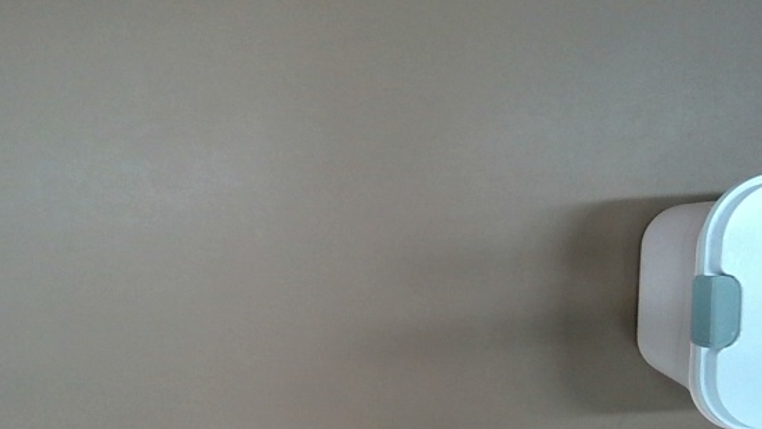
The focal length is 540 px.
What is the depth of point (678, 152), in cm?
60.1
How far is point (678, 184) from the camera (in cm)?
60.6
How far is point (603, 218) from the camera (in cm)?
61.1
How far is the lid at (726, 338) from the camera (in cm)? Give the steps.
Real span ≈ 21.8 cm
Endpoints: (726, 193), (726, 426)
Apparent span = 426 − 193 = 233 px
Depth = focal length × real span / apparent span = 540 × 21.8 / 233 = 50.5 cm
